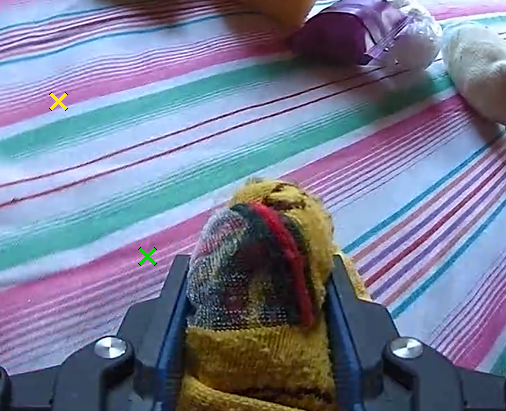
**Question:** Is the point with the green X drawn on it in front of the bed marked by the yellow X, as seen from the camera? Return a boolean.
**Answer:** True

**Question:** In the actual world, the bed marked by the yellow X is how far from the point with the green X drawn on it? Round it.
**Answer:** 8 centimeters

